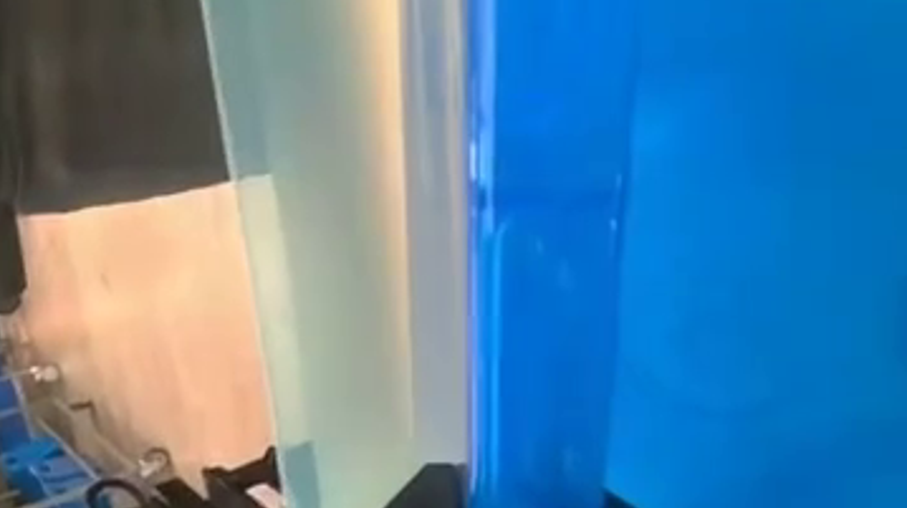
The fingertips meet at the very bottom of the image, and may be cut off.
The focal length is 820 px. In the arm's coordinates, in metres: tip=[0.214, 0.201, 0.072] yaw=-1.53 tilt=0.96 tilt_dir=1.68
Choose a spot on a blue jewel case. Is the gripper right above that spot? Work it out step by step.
Blue jewel case: pixel (832, 291)
Going straight down, the gripper lands at: (829, 365)
Offset right in the picture: about -0.003 m
Offset up in the picture: about 0.013 m
Picture right, in the arm's axes = (cos(yaw), sin(yaw)) = (cos(-1.53), sin(-1.53)) = (0.041, -0.999)
Picture up, in the arm's axes = (-sin(yaw), cos(yaw)) = (0.999, 0.041)
Move = offset right * picture right + offset up * picture up = -0.003 * (0.041, -0.999) + 0.013 * (0.999, 0.041) = (0.013, 0.004) m
New position = tip + move = (0.214, 0.201) + (0.013, 0.004) = (0.227, 0.205) m
Length of the move = sqrt(0.013^2 + 0.004^2) = 0.014 m
Lined up (within 0.02 m)? 0.014 < 0.02, so yes
